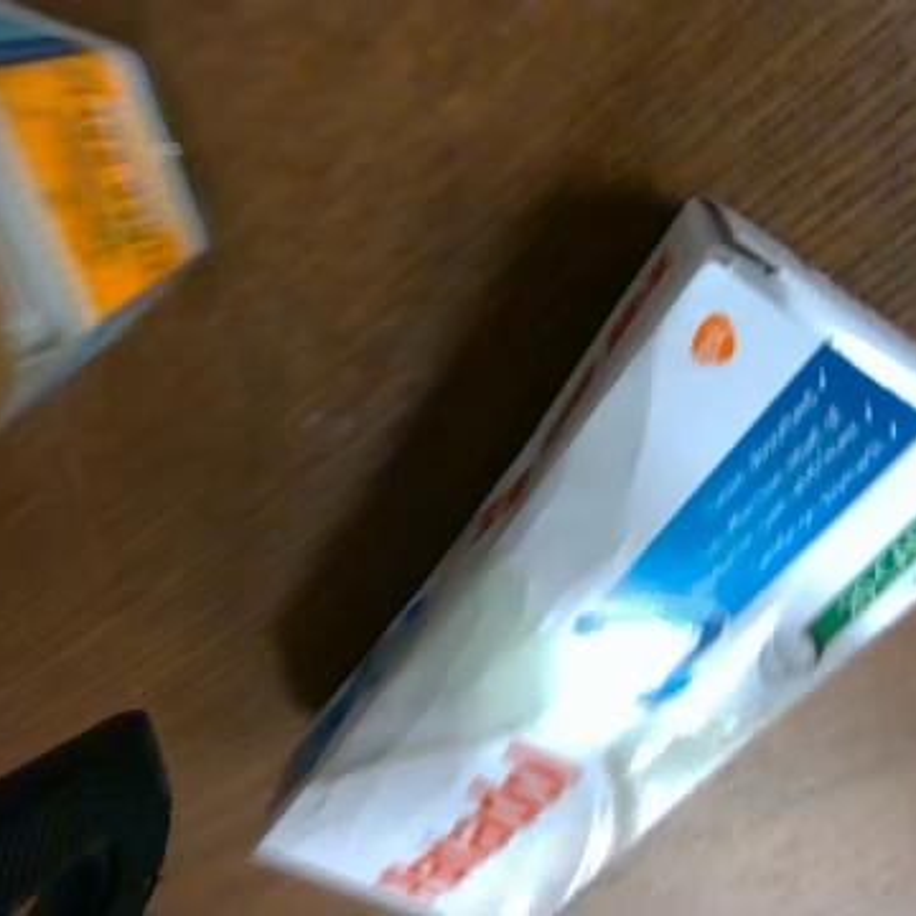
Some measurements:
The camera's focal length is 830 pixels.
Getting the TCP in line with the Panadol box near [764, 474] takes two centimetres right and three centimetres up.
